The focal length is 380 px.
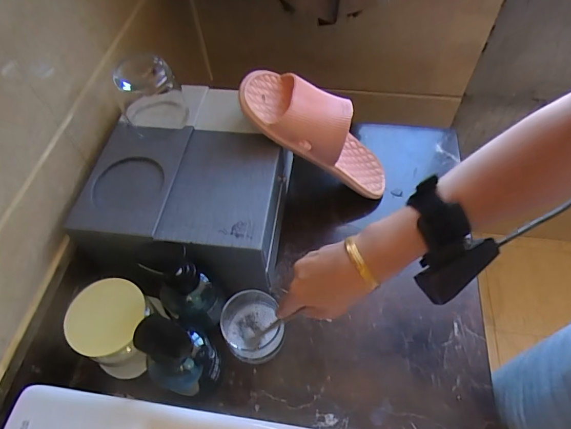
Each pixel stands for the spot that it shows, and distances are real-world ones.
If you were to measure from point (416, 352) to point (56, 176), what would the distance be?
47.6cm

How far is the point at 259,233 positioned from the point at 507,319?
41.57 inches

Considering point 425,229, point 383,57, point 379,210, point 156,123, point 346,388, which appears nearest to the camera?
point 425,229

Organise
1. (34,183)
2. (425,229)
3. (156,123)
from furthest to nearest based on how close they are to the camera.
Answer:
(156,123) → (34,183) → (425,229)

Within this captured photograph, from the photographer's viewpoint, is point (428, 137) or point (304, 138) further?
point (428, 137)

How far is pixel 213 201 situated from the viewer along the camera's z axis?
1.471 feet

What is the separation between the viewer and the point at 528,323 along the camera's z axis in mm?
1145

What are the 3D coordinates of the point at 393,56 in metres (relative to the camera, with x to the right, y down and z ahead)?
(0.230, -0.336, 0.813)

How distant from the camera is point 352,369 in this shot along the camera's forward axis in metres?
0.466

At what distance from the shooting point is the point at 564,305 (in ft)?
3.867

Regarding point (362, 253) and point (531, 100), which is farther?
point (531, 100)

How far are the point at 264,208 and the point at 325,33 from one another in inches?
18.63

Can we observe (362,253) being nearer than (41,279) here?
Yes

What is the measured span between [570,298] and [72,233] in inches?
54.18

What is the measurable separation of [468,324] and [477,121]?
24.03 inches

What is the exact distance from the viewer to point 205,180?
18.29 inches

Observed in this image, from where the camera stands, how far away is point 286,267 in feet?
1.771

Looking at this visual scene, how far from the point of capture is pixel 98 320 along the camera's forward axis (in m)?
0.402

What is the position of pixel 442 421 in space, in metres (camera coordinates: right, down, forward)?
(0.175, 0.230, 0.427)

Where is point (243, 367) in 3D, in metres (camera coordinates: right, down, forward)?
(-0.051, 0.188, 0.471)

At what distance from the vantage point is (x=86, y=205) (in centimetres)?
45.1

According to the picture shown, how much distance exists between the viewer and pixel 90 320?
401 millimetres

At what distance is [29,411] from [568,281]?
4.684 ft
